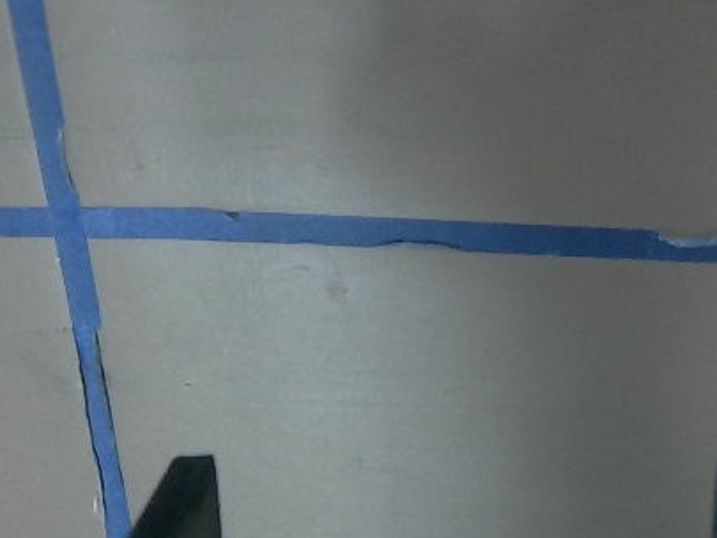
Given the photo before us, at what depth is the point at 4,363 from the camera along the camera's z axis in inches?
11.08

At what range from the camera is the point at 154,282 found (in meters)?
0.260

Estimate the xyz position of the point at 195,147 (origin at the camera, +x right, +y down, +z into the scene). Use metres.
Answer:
(-0.046, -0.035, 0.239)

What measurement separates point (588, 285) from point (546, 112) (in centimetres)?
5.5

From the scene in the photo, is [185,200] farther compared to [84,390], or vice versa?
[84,390]

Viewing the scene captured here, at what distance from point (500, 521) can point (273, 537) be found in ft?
0.270

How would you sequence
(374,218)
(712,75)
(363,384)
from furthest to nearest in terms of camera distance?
(363,384) → (374,218) → (712,75)

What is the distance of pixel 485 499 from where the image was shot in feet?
0.933

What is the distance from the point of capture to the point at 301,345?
26.5cm

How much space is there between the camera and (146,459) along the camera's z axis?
0.962 feet

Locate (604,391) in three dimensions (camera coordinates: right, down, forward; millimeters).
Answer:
(78, 39, 260)

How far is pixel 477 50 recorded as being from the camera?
21.8 cm

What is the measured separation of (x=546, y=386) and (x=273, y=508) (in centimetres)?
10.8

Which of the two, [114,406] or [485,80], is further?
[114,406]

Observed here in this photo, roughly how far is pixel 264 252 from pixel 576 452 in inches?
4.79

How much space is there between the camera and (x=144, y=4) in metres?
0.223

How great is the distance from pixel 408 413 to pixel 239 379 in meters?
0.056

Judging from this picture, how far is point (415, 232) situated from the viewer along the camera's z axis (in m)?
0.243

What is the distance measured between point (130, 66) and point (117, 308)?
0.078m

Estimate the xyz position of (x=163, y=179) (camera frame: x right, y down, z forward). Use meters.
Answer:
(-0.057, -0.026, 0.245)

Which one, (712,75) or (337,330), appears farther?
(337,330)

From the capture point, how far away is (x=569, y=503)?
0.922 ft

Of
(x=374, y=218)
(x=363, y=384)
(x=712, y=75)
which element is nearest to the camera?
(x=712, y=75)
